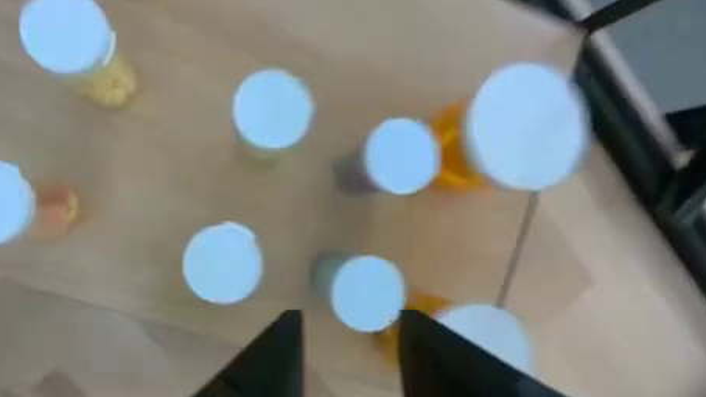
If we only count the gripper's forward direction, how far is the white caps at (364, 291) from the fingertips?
6.2 centimeters.
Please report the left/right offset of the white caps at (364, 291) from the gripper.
Right by 0.7 centimeters.
